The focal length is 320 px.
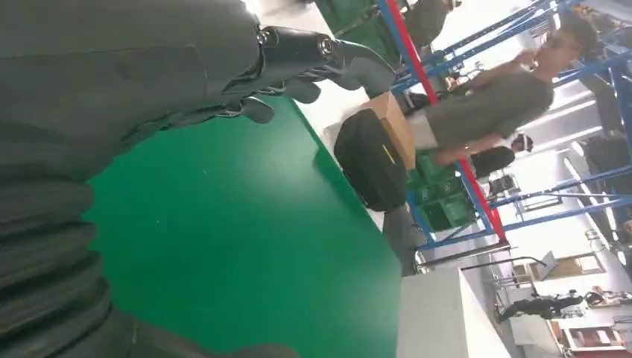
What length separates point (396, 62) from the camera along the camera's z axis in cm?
224.1

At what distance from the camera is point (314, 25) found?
3.423ft

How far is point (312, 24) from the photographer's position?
1.030 meters
